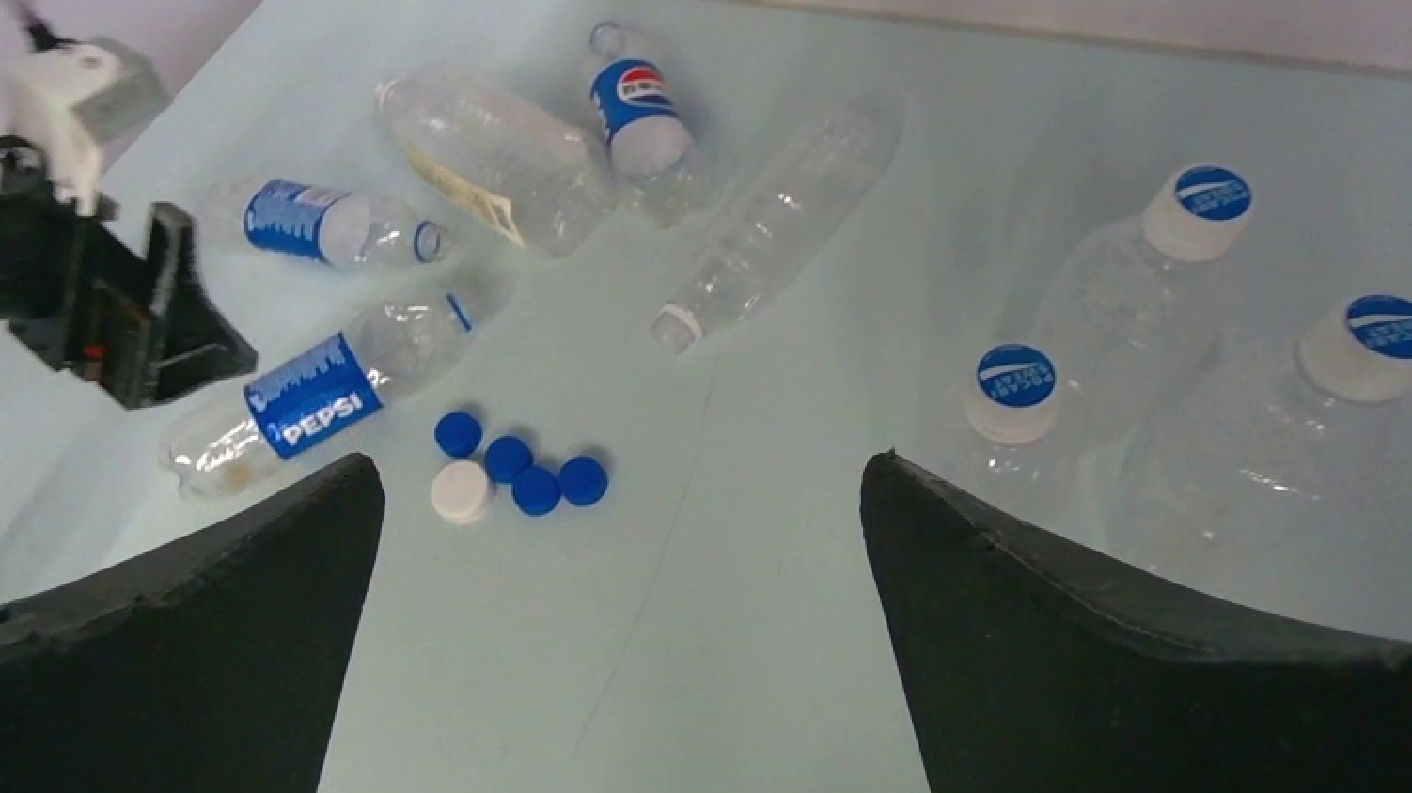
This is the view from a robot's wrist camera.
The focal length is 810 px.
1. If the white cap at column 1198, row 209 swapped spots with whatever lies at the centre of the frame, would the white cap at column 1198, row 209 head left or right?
left
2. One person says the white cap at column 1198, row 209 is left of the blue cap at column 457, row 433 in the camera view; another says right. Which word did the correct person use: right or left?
right
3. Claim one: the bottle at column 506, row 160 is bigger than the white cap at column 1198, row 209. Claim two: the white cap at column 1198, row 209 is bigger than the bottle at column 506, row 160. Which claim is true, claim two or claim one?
claim one
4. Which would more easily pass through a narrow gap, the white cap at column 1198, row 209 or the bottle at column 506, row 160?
the white cap
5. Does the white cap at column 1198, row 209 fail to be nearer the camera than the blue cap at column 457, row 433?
no
